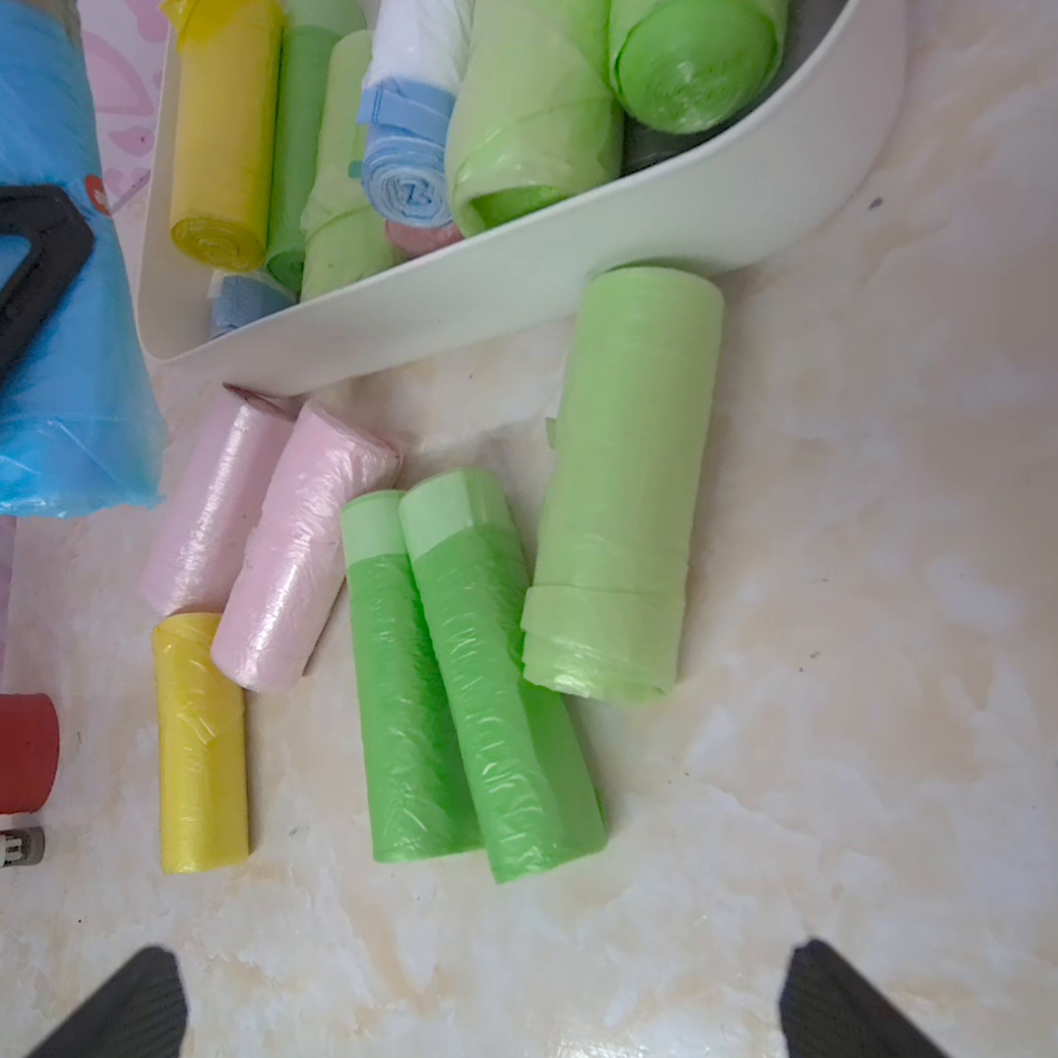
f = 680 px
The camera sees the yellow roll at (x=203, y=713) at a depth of 14.7 in.
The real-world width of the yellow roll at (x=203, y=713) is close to 1.7 in.
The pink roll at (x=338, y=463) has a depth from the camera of 12.6 in.
